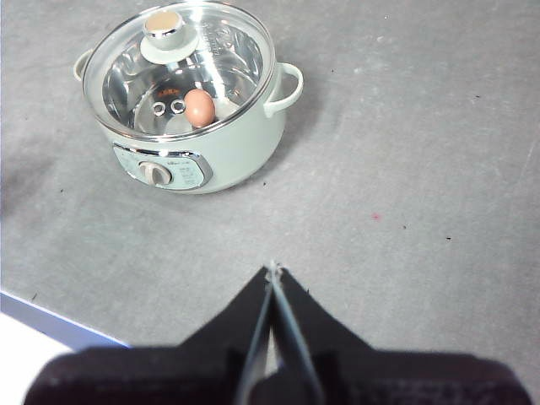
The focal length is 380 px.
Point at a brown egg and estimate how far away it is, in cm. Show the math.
Pixel: (199, 111)
Edge pixels: (186, 108), (214, 108)
Span in the image = 214 - 186 = 28 px
True span ≈ 3.8 cm
Depth = focal length × true span / span in the image = 380 × 3.8 / 28 = 51.6 cm
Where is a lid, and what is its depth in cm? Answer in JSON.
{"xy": [211, 46], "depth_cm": 51.9}
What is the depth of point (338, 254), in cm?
47.1
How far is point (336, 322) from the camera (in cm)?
9.0
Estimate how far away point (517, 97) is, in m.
0.557
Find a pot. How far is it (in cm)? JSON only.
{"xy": [173, 50], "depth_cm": 44.0}
